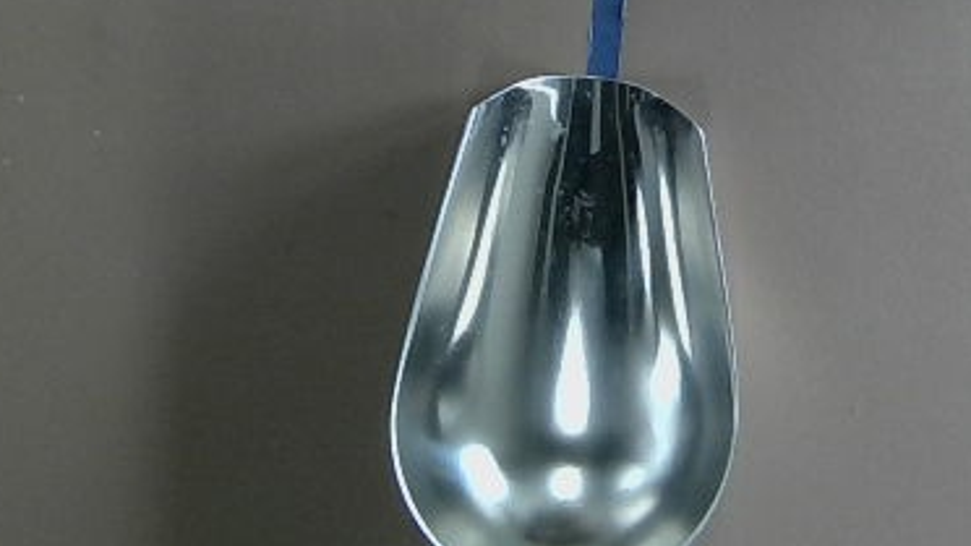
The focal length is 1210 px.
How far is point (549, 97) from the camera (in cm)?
36.8
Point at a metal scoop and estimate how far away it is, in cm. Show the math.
Location: (562, 403)
Edge pixels: (392, 406), (734, 406)
Apparent size = 734 - 392 = 342 px
Physical size ~ 9.8 cm
Depth = focal length * physical size / apparent size = 1210 * 9.8 / 342 = 34.7 cm
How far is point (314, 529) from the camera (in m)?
0.380
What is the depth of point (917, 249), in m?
0.378
